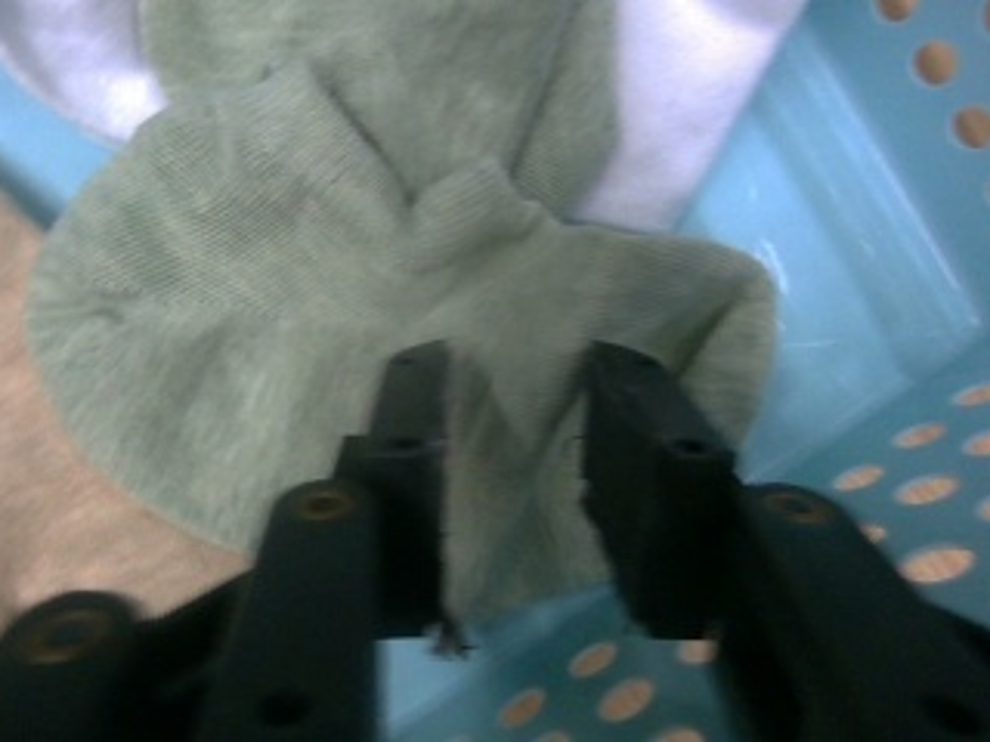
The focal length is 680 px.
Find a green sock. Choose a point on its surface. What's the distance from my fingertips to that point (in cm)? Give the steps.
Where the fingertips would meet: pixel (503, 409), depth ~ 11.2 cm
Green sock: pixel (385, 292), depth ~ 11.1 cm
Ahead = object depth - fingertip depth = 11.1 - 11.2 = -0.1 cm
Right of the fingertips ~ -2.0 cm
Down from the fingertips ~ -1.9 cm
Total distance = sqrt(ahead**2 + right**2 + down**2) = sqrt((-0.1)**2 + (-2.0)**2 + (-1.9)**2) = 2.8 cm
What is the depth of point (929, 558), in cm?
9.6
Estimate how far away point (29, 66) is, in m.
0.12
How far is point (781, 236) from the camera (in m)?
0.15
